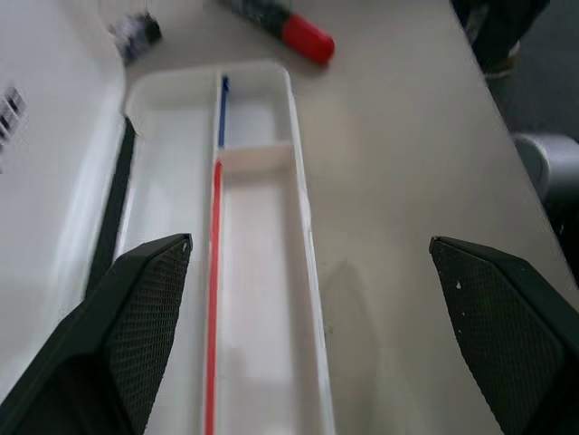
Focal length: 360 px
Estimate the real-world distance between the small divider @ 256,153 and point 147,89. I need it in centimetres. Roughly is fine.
9 centimetres.
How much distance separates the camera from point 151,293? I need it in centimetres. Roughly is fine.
7 centimetres.
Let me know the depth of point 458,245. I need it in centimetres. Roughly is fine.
9 centimetres.
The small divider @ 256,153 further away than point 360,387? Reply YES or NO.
YES.
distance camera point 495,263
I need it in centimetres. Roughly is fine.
7 centimetres.
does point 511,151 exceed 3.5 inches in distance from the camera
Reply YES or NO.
YES.
